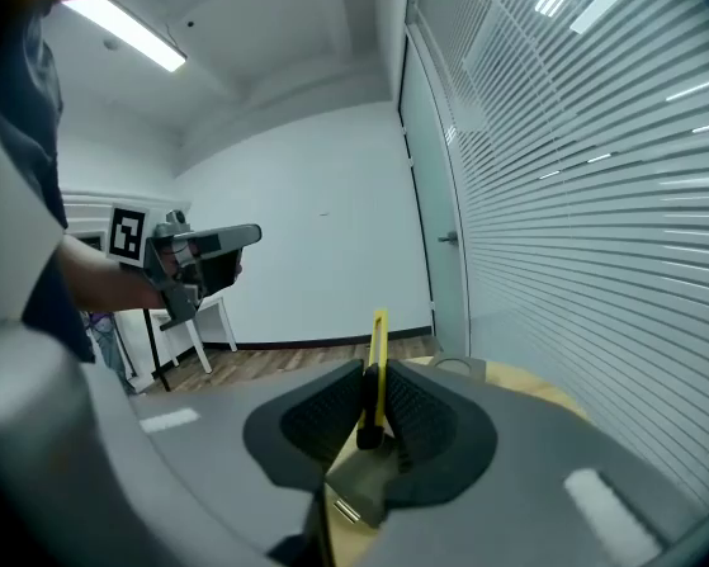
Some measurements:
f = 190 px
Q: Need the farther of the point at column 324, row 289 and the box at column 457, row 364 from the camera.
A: I think the point at column 324, row 289.
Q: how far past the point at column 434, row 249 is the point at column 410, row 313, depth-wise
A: Just about 0.51 m.
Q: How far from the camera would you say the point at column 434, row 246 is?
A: Approximately 1.36 m.
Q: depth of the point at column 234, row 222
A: 2.05 m.
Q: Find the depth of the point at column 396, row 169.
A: It's about 1.58 m away.
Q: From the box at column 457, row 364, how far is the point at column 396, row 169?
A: They're about 1.75 m apart.
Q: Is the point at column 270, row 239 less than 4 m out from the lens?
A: yep
